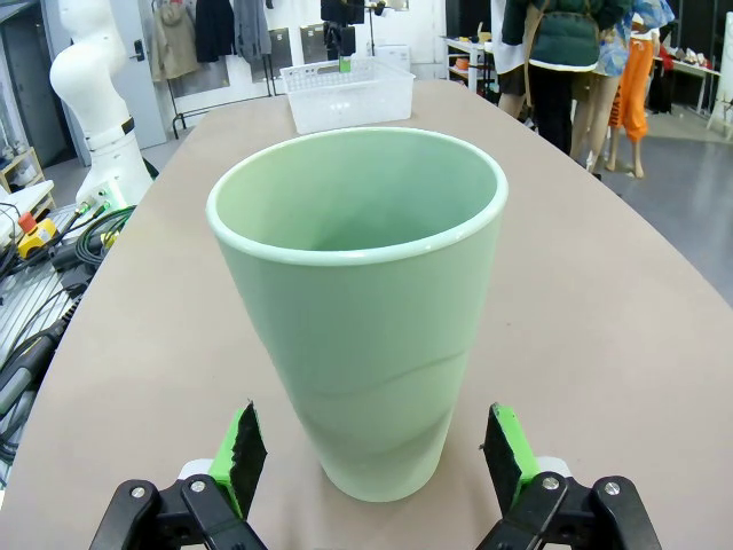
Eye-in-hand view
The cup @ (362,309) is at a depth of 4 in.
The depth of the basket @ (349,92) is 23 in.
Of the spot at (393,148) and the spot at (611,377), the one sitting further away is the spot at (611,377).
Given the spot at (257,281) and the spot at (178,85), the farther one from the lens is the spot at (178,85).
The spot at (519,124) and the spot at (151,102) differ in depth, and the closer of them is the spot at (519,124).
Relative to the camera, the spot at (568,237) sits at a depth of 14 in.
